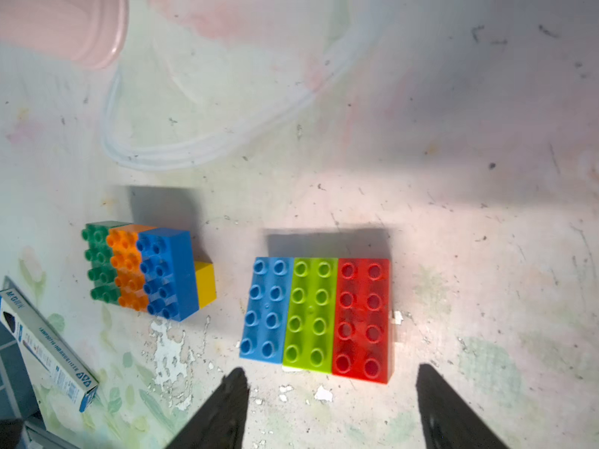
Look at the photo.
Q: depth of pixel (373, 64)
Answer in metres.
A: 0.15 m
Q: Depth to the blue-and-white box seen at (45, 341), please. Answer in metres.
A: 0.37 m
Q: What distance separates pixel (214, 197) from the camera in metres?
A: 0.22 m
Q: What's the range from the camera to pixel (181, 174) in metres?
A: 0.23 m
